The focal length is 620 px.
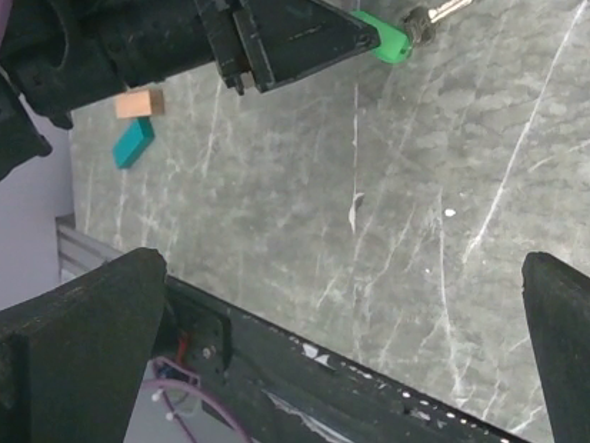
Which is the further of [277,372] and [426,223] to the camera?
[277,372]

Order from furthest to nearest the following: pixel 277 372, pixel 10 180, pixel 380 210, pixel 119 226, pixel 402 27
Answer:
pixel 10 180
pixel 119 226
pixel 277 372
pixel 380 210
pixel 402 27

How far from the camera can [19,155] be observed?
356 millimetres

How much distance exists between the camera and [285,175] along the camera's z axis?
51.2 cm

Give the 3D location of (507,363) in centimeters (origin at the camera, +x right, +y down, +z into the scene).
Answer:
(13.3, 8.9, 38.0)

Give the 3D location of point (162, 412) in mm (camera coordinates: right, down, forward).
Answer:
(-149, 217, 744)

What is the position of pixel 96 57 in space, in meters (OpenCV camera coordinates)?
(-0.104, -0.087, 0.336)

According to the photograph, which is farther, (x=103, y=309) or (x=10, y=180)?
(x=10, y=180)

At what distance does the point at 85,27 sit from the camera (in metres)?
0.330

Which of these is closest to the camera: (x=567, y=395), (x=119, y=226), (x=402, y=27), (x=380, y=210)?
(x=567, y=395)

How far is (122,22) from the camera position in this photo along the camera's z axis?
1.090ft

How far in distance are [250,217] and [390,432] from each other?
214 mm

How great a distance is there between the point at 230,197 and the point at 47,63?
26.0 cm

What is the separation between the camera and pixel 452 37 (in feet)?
1.209

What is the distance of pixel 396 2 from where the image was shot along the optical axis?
39.6cm

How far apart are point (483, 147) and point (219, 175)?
11.22 inches

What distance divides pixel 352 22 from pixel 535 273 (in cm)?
27.4

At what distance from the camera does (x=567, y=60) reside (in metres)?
0.316

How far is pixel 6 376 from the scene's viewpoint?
90mm

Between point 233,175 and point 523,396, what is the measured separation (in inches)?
12.23

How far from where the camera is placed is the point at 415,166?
16.08 inches

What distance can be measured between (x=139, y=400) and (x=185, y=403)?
0.115 meters

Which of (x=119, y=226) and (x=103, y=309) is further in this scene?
(x=119, y=226)
